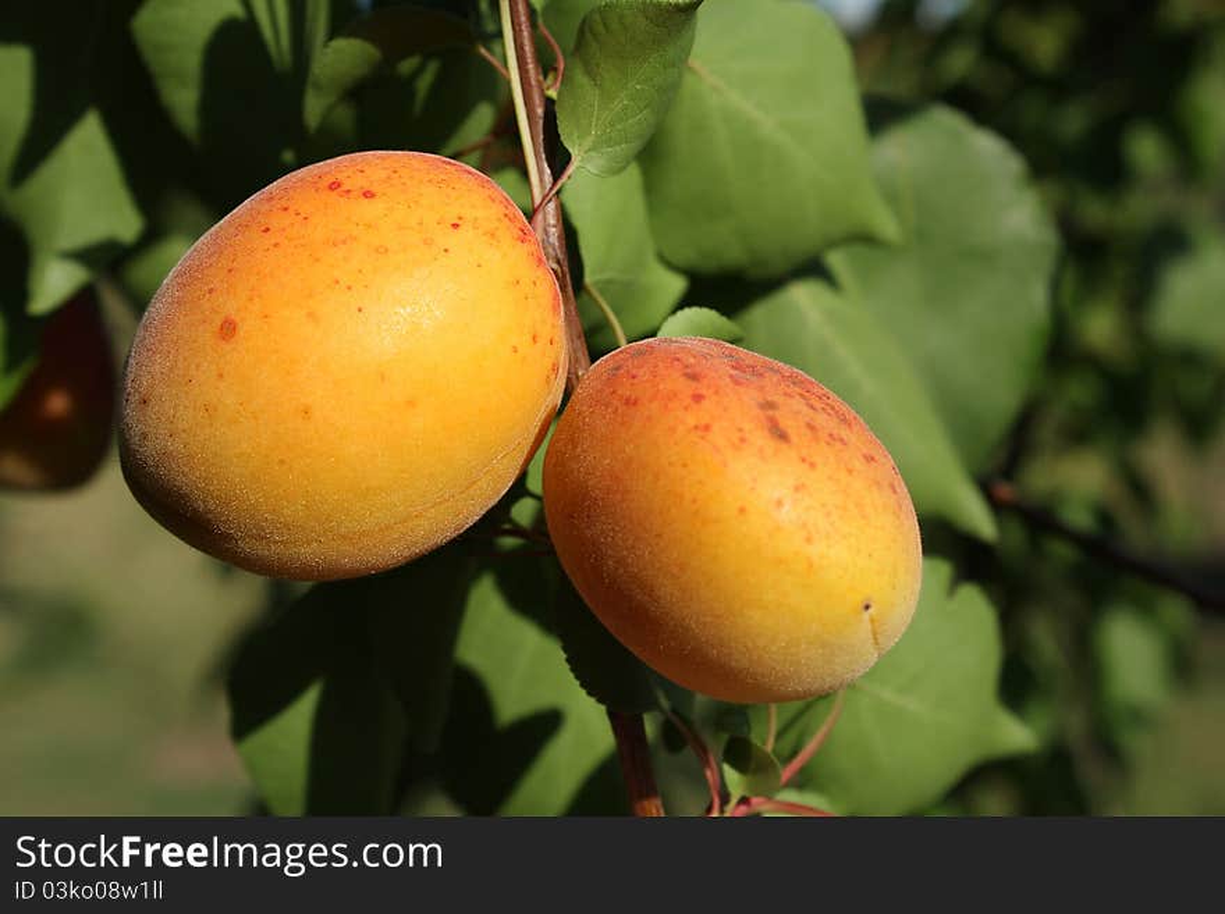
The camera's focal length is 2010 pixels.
grip width for the orange apricot at (345, 369) ... 48 millimetres
the green leaf at (959, 270) distance to camera ... 340 millimetres
